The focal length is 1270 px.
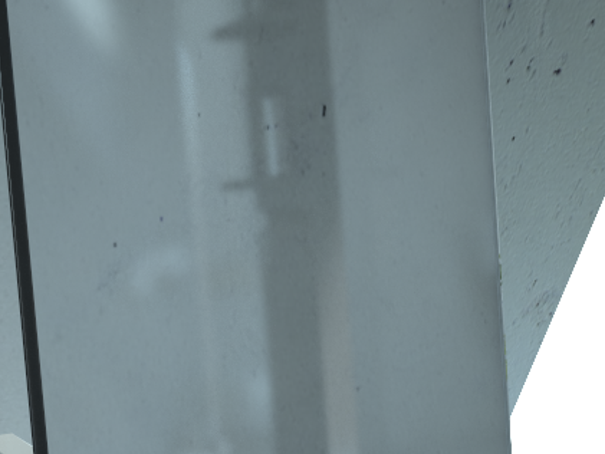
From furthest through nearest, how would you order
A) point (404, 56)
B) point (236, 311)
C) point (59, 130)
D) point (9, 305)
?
point (404, 56) > point (236, 311) > point (59, 130) > point (9, 305)

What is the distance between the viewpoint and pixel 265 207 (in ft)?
5.83

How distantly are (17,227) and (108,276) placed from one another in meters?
1.29

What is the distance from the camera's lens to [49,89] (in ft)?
5.40

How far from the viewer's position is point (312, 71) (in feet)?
5.94

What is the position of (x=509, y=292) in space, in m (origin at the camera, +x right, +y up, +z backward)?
(0.30, -0.10, -1.92)

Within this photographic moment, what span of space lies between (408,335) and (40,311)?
0.55 metres

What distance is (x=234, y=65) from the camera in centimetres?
176

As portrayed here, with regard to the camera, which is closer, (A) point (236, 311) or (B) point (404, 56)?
(A) point (236, 311)

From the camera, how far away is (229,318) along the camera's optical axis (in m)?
1.75

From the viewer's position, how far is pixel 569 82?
176cm

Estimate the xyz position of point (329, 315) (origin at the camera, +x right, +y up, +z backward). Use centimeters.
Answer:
(4, -13, -182)

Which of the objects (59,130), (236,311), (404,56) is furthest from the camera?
(404,56)

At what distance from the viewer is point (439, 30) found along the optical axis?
1.90 m

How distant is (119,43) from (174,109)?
114 millimetres

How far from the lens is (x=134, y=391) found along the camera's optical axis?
1691 mm

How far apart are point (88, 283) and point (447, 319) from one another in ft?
1.81

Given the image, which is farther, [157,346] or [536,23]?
[536,23]

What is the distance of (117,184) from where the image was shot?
1.68m

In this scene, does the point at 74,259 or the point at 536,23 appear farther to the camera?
the point at 536,23

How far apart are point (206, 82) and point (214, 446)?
0.50 meters

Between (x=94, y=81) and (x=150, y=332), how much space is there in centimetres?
34

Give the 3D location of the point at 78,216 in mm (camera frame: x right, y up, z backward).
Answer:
(-294, 15, -1660)
